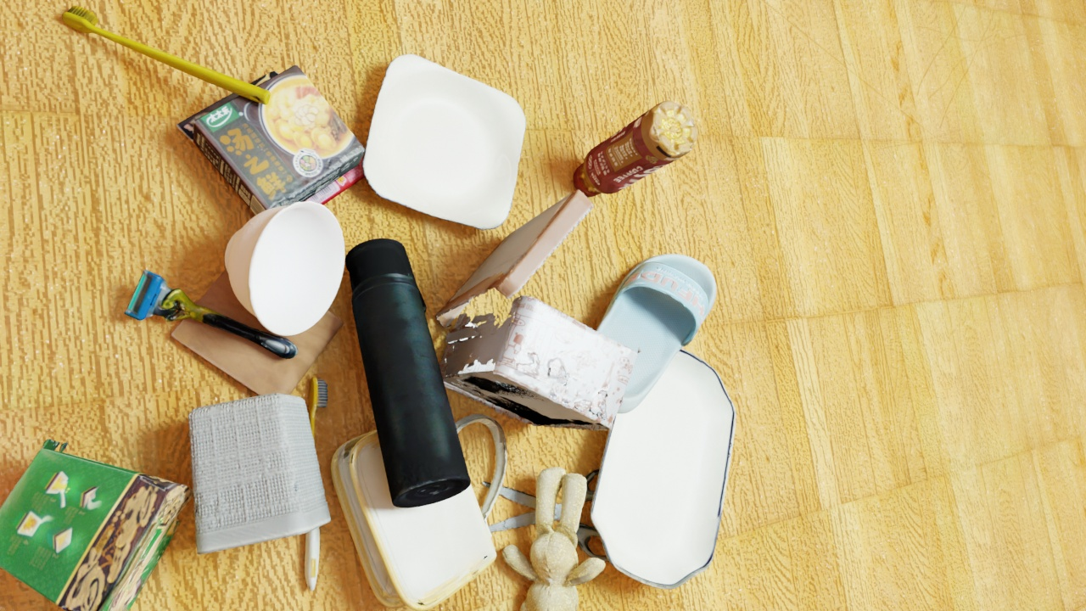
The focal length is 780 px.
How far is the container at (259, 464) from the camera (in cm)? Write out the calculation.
Edges: (238, 399), (266, 540)
True span parallel to the image plane ≈ 12.0 cm
Span in pixels = √((266 − 238)² + (540 − 399)²) = 144 px
Depth = focal length × true span ÷ span in pixels = 780 × 12.0 ÷ 144 = 65.0 cm
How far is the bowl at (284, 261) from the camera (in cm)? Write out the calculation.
Edges: (285, 206), (285, 337)
True span parallel to the image plane ≈ 11.5 cm
Span in pixels = 337 − 206 = 131 px
Depth = focal length × true span ÷ span in pixels = 780 × 11.5 ÷ 131 = 68.5 cm
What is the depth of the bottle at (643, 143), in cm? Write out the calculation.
Edges: (574, 183), (693, 118)
True span parallel to the image plane ≈ 14.6 cm
Span in pixels = √((693 − 574)² + (183 − 118)²) = 136 px
Depth = focal length × true span ÷ span in pixels = 780 × 14.6 ÷ 136 = 83.7 cm
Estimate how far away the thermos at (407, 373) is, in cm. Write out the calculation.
Edges: (368, 240), (434, 503)
True span parallel to the image plane ≈ 24.7 cm
Span in pixels = √((434 − 368)² + (503 − 240)²) = 271 px
Depth = focal length × true span ÷ span in pixels = 780 × 24.7 ÷ 271 = 71.1 cm
